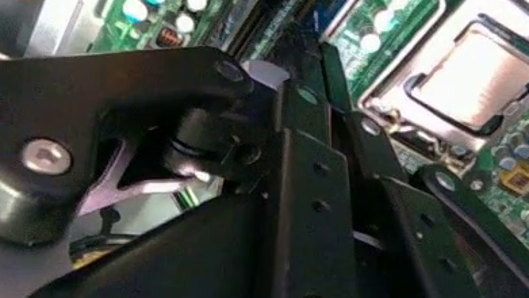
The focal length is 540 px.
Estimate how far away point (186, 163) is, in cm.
11.2
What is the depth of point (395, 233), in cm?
9.3
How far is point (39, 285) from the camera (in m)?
0.07
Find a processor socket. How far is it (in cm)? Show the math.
Location: (468, 77)
Edge pixels: (427, 132), (528, 4)
Span in the image = sqrt((528 - 427)^2 + (132 - 4)^2) = 163 px
Physical span: about 5.5 cm
Distance = focal length * physical span / span in the image = 540 * 5.5 / 163 = 18.2 cm
